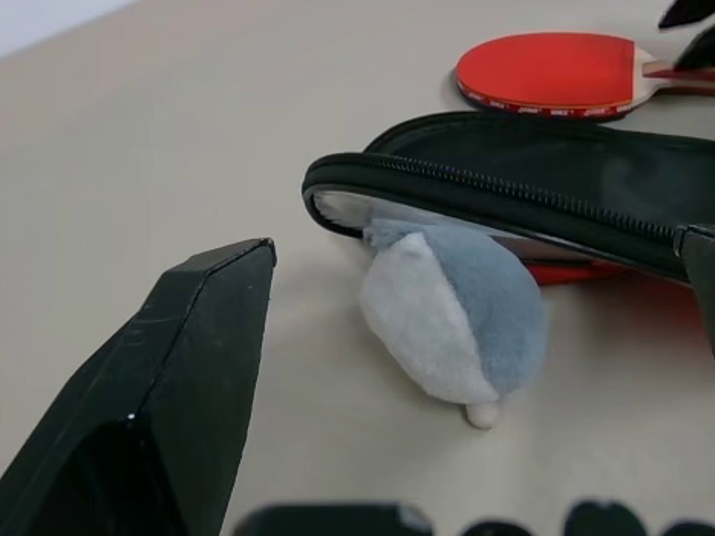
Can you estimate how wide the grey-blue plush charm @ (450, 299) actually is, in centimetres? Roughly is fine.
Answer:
Roughly 6cm
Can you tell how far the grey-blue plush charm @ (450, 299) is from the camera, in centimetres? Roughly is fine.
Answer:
Roughly 22cm
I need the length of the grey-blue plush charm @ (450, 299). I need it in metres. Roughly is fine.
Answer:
Roughly 0.09m
